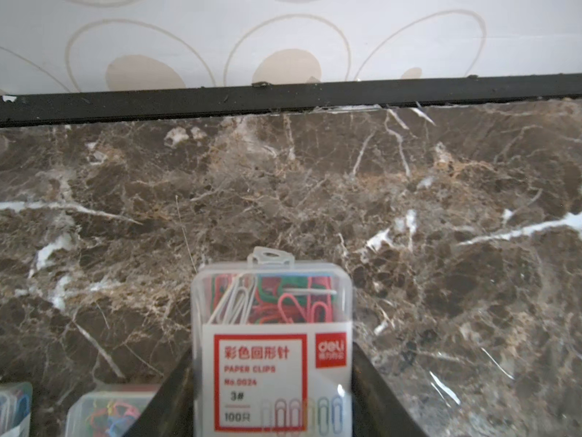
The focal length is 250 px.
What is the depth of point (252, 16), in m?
0.154
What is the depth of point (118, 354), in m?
0.150
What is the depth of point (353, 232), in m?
0.172
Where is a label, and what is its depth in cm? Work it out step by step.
Position in the image: (275, 370)
Opposite edges: (202, 379), (350, 379)
Apparent size = 350 - 202 = 148 px
Real size ≈ 4.6 cm
Depth = focal length * real size / apparent size = 250 * 4.6 / 148 = 7.8 cm
